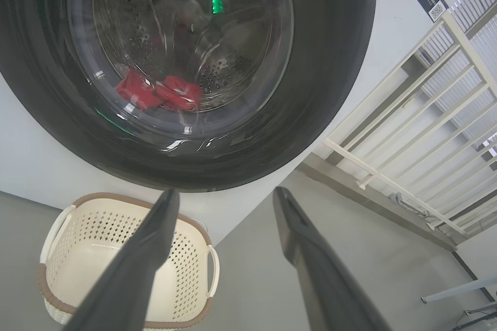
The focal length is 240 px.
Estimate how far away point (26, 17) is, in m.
0.266
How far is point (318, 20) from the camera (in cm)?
28.7
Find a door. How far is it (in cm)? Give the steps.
Pixel: (316, 107)
Edge pixels: (12, 90), (350, 90)
Span in the image = 350 - 12 = 338 px
True span ≈ 46.9 cm
Depth = focal length * true span / span in the image = 240 * 46.9 / 338 = 33.3 cm
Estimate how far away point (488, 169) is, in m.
1.802
